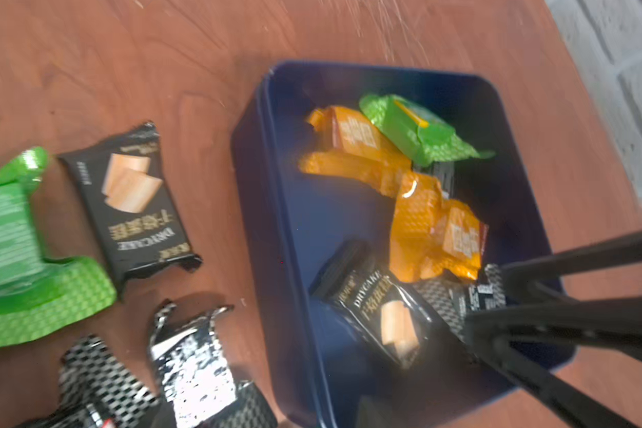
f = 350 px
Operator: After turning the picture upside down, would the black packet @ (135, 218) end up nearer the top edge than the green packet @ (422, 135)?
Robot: yes
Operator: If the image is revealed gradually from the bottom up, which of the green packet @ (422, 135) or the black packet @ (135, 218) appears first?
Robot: the black packet
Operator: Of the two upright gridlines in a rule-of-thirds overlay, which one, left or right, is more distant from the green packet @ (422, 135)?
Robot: left
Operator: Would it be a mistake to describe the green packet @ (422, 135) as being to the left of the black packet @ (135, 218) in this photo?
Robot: yes
